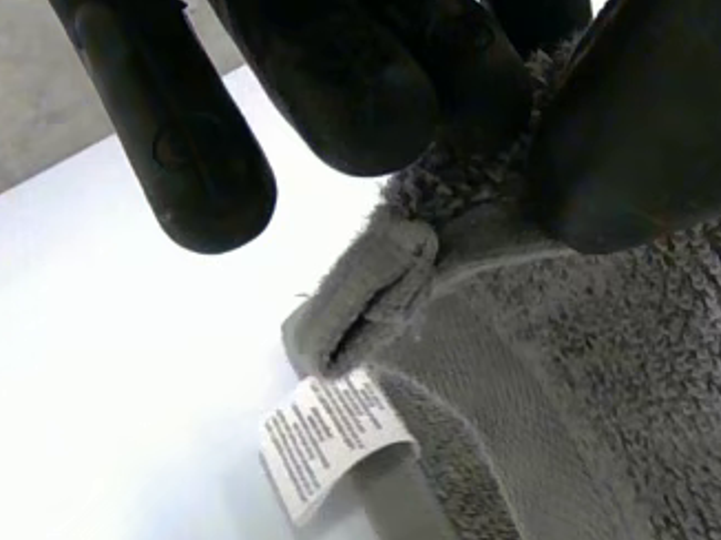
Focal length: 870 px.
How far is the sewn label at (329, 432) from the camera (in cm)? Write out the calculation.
Actual size ≈ 4.3 cm
Edge pixels: (268, 479), (383, 392)
Size in pixels = sqrt((383 - 268)^2 + (479 - 392)^2) = 144 px
Depth = focal length * actual size / size in pixels = 870 * 4.3 / 144 = 26.0 cm
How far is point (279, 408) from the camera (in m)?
0.288
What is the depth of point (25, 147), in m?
0.588
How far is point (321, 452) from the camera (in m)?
0.264
